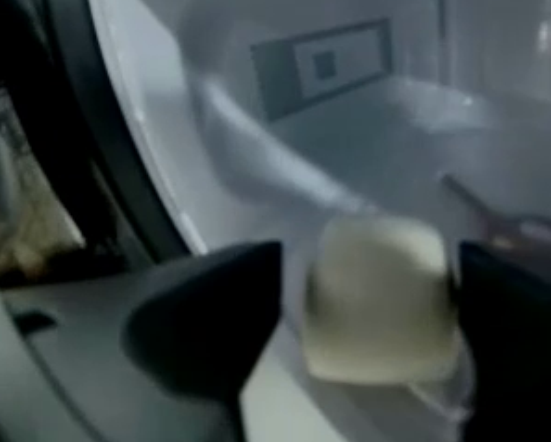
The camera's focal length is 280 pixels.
Checking: how far is point (112,181) from my camera right now? (in metres) Round it.
0.16 m
what is distance of point (390,251) to the camera
(in metres) Round it.
0.09 m
Need depth of point (366,355) from the camera. (in metres) Round it.
0.08 m
Less than 0.04 m between the lens and point (388,325)? Yes or no?
no
Give me the range from the camera to point (436,266). (in metres) Round it.
0.09 m
i need the depth for point (130,151)
(in metres) Round it.
0.15 m
If I'm looking through this camera, how far away is point (342,296)? (in metres) Round it.
0.09 m
Can you measure point (390,251) to point (130,151)? (in metres) Round it.
0.14 m
